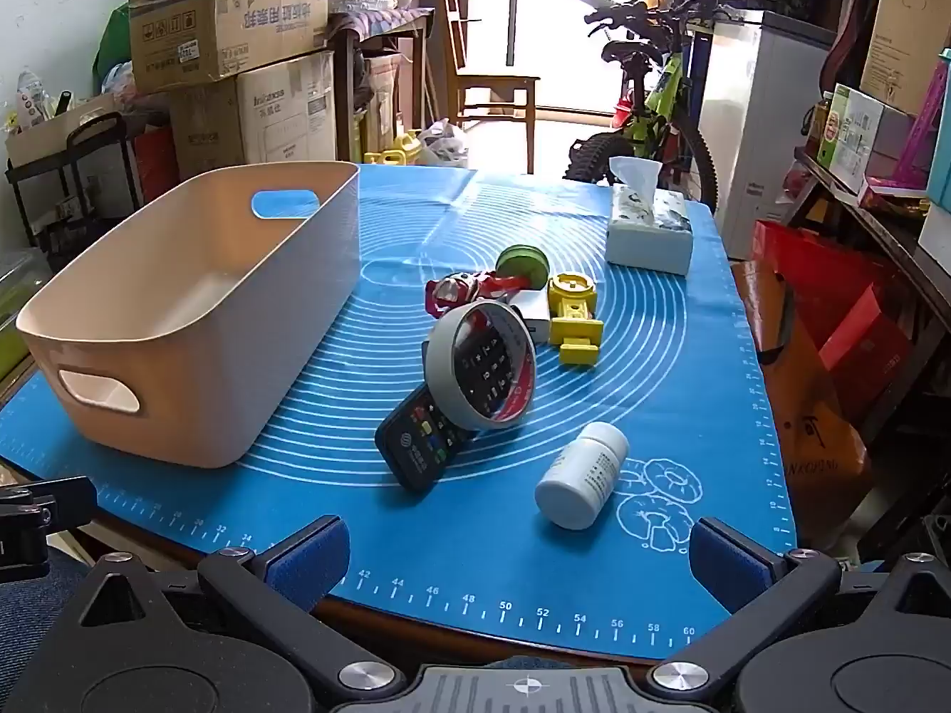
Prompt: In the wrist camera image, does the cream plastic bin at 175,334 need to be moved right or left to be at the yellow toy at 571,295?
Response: right

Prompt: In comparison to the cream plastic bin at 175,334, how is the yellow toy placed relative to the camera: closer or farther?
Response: farther

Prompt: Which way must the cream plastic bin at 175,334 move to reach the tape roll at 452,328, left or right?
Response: right

